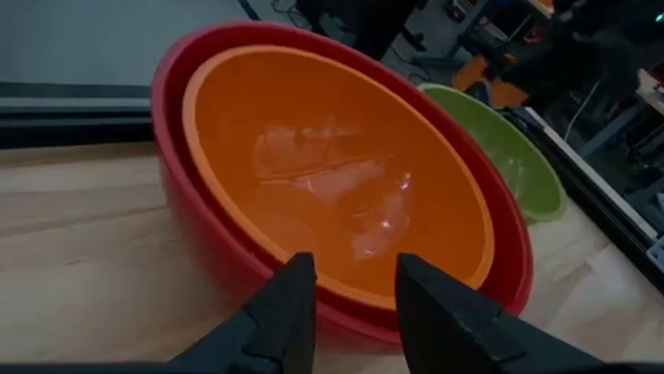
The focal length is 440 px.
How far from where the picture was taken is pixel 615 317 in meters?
0.507

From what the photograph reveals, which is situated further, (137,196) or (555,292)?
(555,292)

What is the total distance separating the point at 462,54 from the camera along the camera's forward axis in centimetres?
358.1

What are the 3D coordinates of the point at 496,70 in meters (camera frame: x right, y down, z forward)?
(1.005, -0.711, 2.750)

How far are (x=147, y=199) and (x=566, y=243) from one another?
50.8 centimetres

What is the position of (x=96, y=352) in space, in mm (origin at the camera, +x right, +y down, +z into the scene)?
(-126, 89, 230)

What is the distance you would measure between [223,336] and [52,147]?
0.994ft

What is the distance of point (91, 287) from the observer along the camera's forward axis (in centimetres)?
25.2

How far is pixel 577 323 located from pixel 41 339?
476mm

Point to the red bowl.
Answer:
[174,181]

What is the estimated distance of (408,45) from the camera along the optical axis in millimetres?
3509

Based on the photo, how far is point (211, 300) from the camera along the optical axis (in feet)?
0.928

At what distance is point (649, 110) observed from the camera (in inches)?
104.03

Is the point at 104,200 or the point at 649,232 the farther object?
the point at 649,232

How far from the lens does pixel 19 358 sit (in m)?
0.212

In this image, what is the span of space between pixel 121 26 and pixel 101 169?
203.3 centimetres

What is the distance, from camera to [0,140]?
28.1 cm

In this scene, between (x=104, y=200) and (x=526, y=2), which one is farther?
(x=526, y=2)
